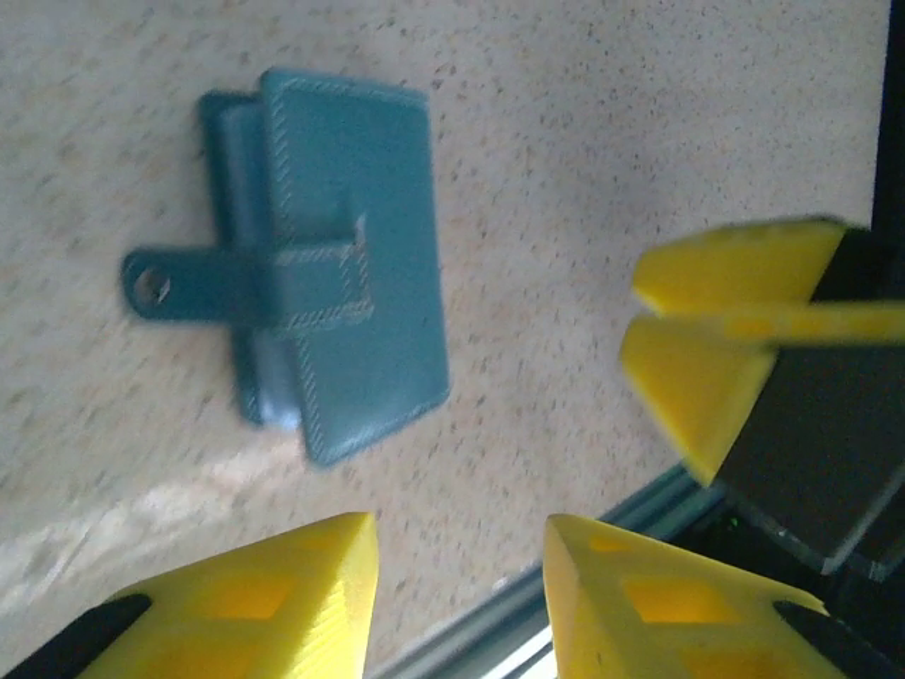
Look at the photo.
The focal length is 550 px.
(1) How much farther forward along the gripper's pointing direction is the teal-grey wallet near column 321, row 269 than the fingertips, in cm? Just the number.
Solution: 7
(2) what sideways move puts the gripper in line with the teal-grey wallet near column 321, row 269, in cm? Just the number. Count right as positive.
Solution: -4
